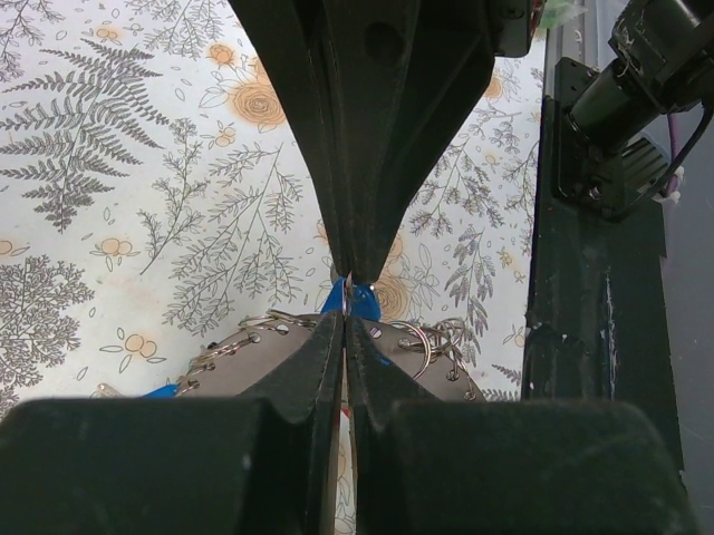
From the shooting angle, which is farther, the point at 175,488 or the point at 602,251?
the point at 602,251

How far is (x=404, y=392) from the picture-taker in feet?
0.266

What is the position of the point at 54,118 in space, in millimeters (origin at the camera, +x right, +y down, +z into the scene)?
(-188, -98, 277)

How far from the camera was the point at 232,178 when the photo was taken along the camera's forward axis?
0.964 feet

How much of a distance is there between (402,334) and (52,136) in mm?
258

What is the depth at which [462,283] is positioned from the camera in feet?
1.010

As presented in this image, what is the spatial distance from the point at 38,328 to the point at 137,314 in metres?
0.047

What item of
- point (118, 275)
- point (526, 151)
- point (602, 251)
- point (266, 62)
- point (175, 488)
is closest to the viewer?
point (175, 488)

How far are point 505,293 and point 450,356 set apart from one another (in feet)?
0.520

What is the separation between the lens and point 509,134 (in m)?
0.393

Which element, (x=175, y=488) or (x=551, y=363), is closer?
(x=175, y=488)

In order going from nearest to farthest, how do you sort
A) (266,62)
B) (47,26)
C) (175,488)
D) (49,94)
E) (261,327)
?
(175,488), (266,62), (261,327), (49,94), (47,26)

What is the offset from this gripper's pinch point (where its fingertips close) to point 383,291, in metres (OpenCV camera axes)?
(0.024, -0.005, 0.138)

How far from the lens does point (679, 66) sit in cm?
30.9

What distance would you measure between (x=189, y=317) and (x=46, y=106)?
172 millimetres

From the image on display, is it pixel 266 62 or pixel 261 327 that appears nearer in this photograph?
pixel 266 62

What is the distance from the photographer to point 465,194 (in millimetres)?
346

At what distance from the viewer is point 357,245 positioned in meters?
0.132

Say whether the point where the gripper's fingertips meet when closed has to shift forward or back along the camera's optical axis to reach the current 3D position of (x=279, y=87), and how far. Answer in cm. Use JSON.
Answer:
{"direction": "back", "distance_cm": 4.3}

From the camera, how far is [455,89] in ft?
0.425

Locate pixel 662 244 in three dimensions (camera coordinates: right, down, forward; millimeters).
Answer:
(280, -24, 386)

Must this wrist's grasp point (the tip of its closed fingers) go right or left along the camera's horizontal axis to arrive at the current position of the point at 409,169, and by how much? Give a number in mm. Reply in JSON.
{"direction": "right", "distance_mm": 20}

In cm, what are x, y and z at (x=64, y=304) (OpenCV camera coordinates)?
(-15.2, 1.8, 23.1)

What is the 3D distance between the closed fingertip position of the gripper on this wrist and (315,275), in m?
0.132

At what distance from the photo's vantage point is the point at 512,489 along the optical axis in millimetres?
29

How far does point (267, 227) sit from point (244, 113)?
9.8 cm

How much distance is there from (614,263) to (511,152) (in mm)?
127
